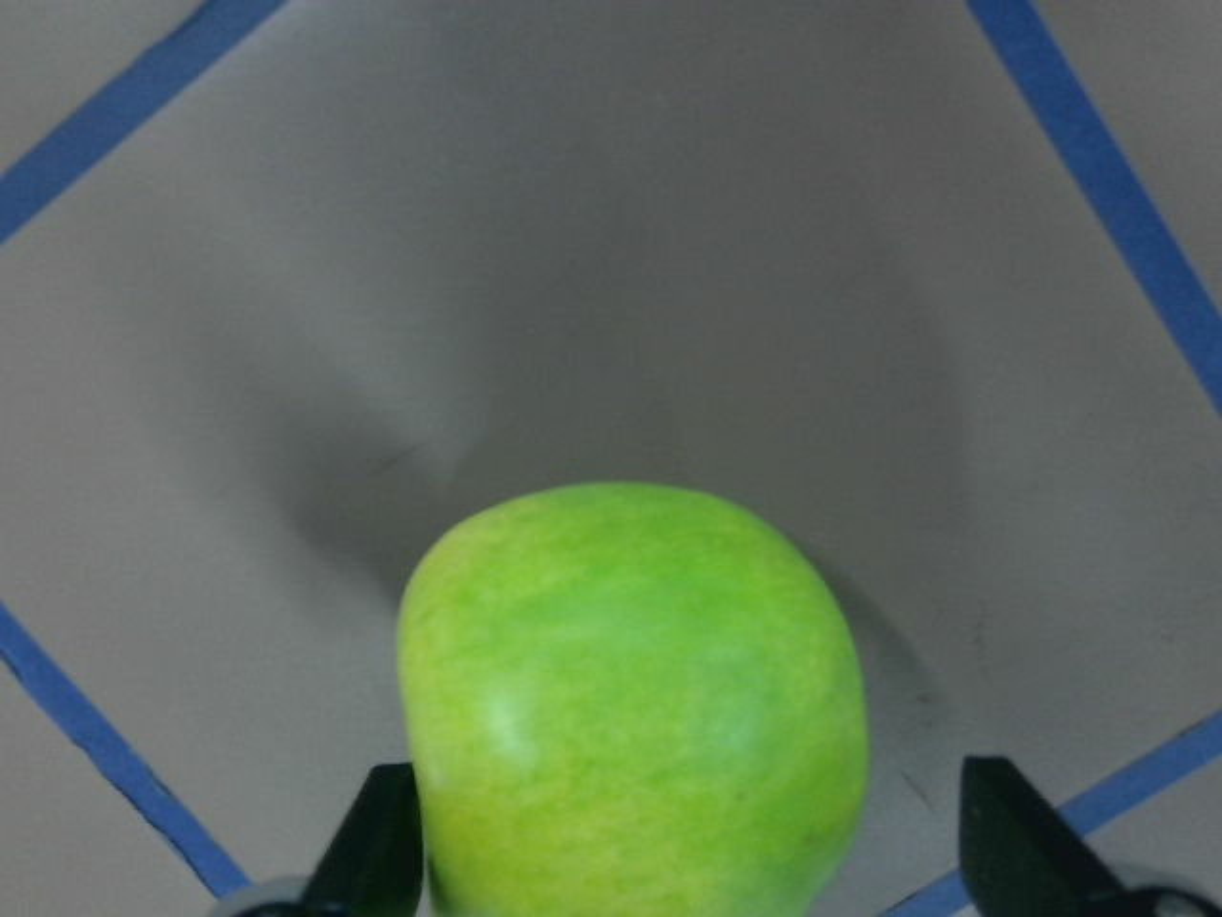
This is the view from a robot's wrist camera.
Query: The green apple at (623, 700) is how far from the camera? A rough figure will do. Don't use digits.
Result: eleven centimetres
